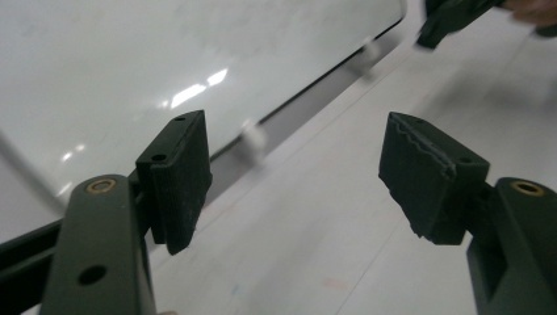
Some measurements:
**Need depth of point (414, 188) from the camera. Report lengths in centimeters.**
8.8 centimeters

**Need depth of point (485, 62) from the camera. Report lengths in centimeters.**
34.1 centimeters

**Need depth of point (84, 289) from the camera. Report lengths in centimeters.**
4.8 centimeters

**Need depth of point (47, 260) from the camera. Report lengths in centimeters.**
6.4 centimeters

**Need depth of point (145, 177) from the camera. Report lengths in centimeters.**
7.6 centimeters

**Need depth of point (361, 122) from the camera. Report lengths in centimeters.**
25.9 centimeters

